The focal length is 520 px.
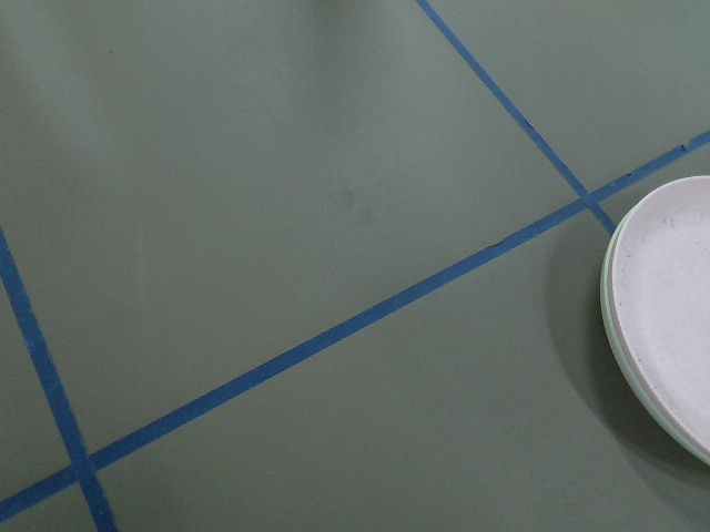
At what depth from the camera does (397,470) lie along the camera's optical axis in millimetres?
306

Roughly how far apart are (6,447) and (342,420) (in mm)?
184

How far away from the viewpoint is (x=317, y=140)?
1.295ft

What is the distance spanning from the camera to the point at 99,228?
337mm

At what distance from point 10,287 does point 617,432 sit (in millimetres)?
394

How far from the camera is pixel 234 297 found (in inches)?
13.12

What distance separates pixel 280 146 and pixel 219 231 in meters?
0.083

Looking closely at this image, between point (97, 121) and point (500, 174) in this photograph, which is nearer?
point (97, 121)

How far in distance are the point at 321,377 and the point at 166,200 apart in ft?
0.527

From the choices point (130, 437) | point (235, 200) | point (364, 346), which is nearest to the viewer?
point (130, 437)

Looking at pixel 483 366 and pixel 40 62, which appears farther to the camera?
pixel 40 62

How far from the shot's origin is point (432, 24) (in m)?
0.467

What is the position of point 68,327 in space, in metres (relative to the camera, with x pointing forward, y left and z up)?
(0.308, 0.172, -0.035)

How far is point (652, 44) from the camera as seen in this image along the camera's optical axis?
19.95 inches

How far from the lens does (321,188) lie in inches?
14.86

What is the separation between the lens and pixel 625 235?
0.366 metres

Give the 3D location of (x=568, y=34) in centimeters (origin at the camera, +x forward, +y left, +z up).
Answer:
(49.1, -20.3, 22.4)

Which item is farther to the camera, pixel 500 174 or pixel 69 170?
pixel 500 174

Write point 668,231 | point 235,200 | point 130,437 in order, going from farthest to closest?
point 668,231, point 235,200, point 130,437

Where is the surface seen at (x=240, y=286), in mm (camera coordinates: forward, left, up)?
(337, 75, -11)

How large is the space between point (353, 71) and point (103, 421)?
319 mm

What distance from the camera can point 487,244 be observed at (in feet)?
1.251

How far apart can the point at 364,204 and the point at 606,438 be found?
22.6 cm
